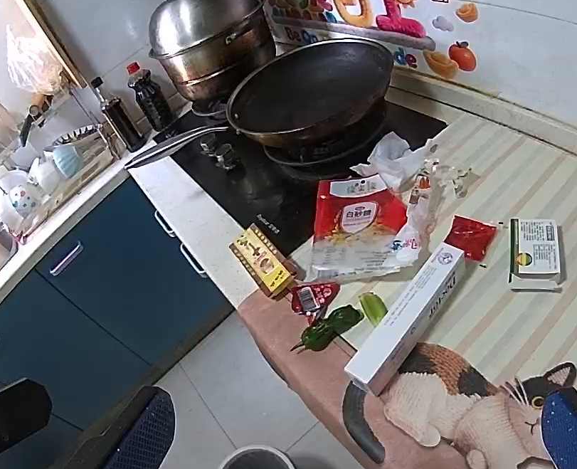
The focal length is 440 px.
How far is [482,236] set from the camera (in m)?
0.574

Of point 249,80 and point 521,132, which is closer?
point 521,132

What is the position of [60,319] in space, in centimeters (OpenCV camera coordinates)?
(-73.4, 25.0, 125.4)

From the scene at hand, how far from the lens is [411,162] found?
0.717 metres

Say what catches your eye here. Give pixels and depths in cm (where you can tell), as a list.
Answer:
- dark frying pan [311, 86]: 85.7 cm
- long white cardboard box [408, 319]: 49.9 cm
- red-and-clear empty food bag [361, 229]

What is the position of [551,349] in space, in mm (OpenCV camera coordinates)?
(305, 134, 440)

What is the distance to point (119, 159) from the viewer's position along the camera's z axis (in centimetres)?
123.4

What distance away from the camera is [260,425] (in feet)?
4.308

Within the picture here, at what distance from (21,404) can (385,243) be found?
1.812 feet

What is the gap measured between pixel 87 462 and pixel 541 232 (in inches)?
23.40

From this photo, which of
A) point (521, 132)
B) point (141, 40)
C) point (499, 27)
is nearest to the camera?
point (499, 27)

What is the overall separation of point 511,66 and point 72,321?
135.8 centimetres

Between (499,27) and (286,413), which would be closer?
(499,27)

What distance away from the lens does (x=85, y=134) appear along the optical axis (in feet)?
3.993

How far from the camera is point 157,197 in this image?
98.6 centimetres

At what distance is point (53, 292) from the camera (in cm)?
120.4

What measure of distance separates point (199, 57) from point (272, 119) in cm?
28.5

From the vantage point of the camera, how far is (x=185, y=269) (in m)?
1.456
